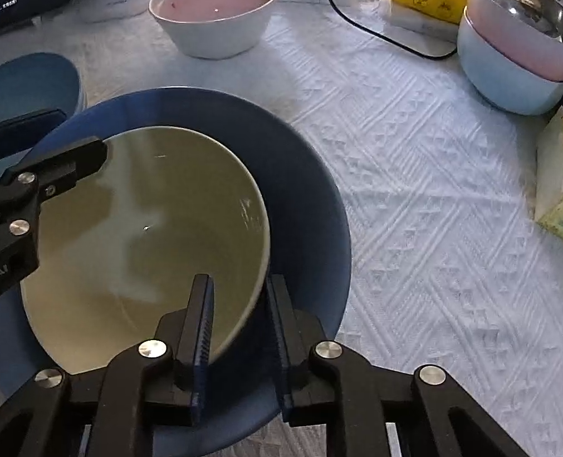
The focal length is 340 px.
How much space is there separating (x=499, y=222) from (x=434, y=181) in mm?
59

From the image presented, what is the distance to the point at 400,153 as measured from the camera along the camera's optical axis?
9.32 inches

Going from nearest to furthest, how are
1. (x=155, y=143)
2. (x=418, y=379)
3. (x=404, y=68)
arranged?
(x=418, y=379) < (x=155, y=143) < (x=404, y=68)

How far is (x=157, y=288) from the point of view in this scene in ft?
0.55

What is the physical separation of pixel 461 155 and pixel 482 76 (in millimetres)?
75

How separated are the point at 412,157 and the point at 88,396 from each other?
0.24m

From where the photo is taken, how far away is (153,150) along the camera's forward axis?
0.504ft

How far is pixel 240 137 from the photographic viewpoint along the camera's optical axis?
151 millimetres

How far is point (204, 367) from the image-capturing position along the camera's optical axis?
0.259 ft

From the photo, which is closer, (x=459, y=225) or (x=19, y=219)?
(x=19, y=219)

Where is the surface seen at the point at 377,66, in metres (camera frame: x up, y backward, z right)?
(0.145, -0.281, 0.092)

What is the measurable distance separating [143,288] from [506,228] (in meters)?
0.24

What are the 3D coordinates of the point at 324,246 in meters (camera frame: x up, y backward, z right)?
(-0.007, -0.126, 0.016)

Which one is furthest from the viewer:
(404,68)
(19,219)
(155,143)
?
(404,68)

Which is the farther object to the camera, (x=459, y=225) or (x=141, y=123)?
(x=459, y=225)

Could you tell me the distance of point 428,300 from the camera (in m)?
0.19

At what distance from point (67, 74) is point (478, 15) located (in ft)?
1.14

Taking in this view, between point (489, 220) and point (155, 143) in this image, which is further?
point (489, 220)

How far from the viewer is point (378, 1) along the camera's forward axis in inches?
13.20

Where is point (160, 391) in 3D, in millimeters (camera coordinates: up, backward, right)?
(-37, -67, -26)

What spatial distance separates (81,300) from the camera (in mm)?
140

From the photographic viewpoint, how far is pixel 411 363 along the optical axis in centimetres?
17.5
